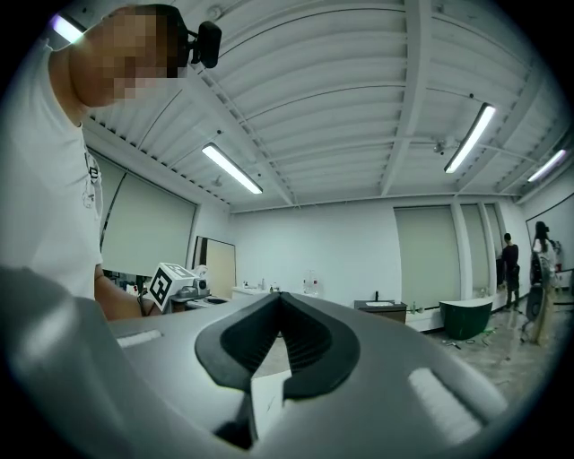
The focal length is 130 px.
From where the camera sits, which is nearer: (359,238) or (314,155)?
(314,155)

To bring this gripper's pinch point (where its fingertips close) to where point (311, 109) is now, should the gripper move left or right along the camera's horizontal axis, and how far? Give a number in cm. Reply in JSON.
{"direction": "right", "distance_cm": 30.7}

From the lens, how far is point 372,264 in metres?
2.308

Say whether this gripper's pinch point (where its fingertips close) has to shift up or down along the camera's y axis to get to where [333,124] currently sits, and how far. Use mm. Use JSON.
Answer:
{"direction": "up", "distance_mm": 1305}

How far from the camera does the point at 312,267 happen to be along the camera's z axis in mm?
2748

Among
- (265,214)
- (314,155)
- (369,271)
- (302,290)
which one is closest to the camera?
(314,155)

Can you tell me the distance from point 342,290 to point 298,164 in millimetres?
2472

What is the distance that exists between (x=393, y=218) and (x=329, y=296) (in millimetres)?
2078

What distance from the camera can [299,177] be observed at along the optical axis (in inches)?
98.03

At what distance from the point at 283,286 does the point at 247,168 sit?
2.521m

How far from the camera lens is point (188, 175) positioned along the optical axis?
98.25 inches

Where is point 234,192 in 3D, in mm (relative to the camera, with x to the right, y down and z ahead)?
(-1255, -851, 3204)

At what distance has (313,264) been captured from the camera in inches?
108.93

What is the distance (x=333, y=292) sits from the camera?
2440 millimetres

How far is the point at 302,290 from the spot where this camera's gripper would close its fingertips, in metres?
2.888

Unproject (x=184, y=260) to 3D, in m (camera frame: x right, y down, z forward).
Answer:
(-2.377, 0.805, 2.724)

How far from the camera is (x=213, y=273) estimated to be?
2867 mm

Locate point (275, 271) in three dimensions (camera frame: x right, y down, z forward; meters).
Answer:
(-0.212, 1.032, 3.025)

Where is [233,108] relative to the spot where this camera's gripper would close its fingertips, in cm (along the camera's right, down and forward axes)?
(-58.4, -141.8, 110.2)

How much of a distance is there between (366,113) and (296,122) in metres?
0.840

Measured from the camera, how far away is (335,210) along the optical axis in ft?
9.617

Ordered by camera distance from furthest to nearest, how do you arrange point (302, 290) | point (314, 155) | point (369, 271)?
point (302, 290)
point (369, 271)
point (314, 155)

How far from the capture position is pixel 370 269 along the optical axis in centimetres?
229.9

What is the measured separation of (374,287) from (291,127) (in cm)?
297.3

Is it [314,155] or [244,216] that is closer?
[314,155]

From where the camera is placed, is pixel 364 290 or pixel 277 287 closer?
pixel 364 290

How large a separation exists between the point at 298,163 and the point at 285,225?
1.558 meters
